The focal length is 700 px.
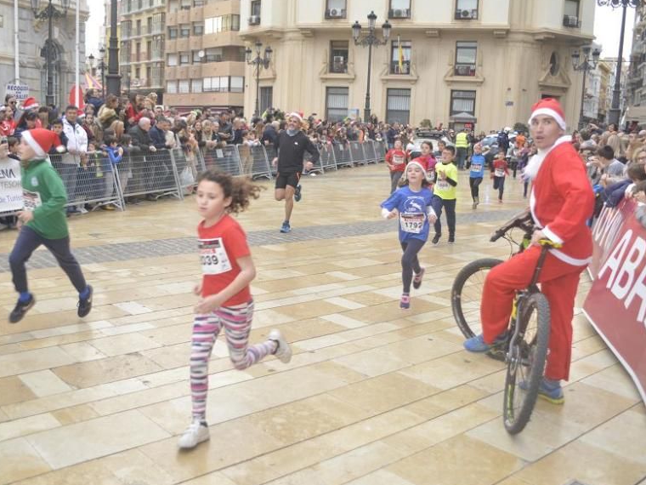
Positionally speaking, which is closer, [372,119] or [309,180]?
[309,180]

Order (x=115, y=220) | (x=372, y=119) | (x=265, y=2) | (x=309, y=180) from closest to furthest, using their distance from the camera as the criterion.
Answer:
1. (x=115, y=220)
2. (x=309, y=180)
3. (x=372, y=119)
4. (x=265, y=2)

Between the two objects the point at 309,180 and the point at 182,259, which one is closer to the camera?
the point at 182,259

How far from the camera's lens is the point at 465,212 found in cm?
1515

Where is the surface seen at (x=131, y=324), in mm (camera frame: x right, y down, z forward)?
(-1624, 695, 5890)

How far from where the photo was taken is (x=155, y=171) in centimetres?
1394

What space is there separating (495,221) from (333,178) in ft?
29.7

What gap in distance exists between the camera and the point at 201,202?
3.81m

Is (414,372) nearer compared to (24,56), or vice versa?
(414,372)

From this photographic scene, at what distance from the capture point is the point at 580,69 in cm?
4063

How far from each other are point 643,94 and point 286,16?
2021 inches

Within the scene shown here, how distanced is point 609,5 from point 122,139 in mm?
15453

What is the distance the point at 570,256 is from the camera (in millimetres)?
4334

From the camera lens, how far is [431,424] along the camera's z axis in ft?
14.0

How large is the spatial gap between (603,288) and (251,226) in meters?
6.44

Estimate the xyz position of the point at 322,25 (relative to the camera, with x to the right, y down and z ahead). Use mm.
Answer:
(-36, -13462, 43393)

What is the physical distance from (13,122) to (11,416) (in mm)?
9349

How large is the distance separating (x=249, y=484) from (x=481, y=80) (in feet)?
138

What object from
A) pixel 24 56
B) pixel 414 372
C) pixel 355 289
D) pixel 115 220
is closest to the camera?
pixel 414 372

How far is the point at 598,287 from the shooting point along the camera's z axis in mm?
6541

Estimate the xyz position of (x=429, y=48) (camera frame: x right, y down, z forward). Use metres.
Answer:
(6.59, -11.97, 43.59)

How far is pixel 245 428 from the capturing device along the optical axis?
4061 millimetres

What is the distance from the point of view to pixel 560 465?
12.6 feet
